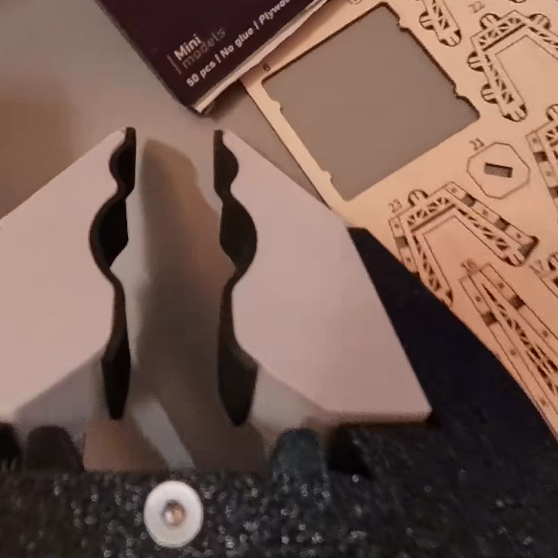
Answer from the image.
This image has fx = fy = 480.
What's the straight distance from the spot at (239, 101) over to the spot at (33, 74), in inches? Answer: approx. 3.0 in
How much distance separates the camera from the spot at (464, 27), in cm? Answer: approx. 15.2 cm
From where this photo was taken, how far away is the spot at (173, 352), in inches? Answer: approx. 6.1 in
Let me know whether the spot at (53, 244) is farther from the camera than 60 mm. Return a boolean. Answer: true
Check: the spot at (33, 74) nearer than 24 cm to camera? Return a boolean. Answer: true
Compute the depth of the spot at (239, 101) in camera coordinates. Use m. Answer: approx. 0.153 m
